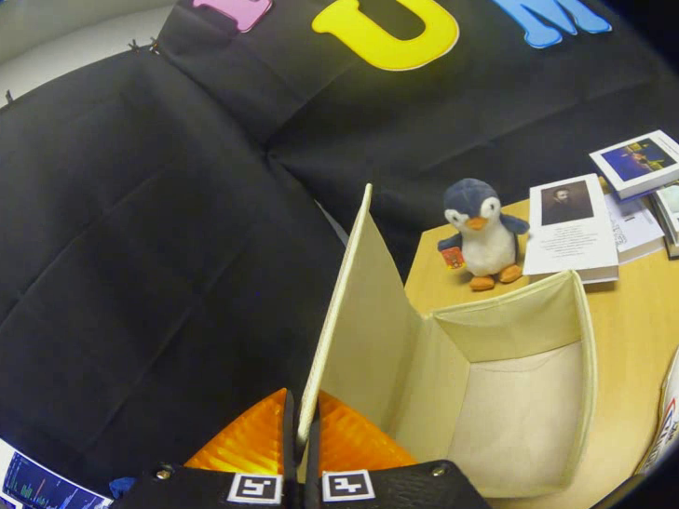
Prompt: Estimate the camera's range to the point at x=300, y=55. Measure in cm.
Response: It's 67.4 centimeters away.

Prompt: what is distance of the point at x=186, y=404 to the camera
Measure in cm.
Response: The camera is 59.2 centimeters from the point at x=186, y=404.

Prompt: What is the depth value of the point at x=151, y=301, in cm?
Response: It's 60.2 centimeters away.

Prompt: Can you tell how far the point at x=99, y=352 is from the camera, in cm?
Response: I'd say 47.2 centimeters.

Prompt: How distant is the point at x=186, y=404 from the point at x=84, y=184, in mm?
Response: Just about 667 millimeters.

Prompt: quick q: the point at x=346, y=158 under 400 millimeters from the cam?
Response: Nope.

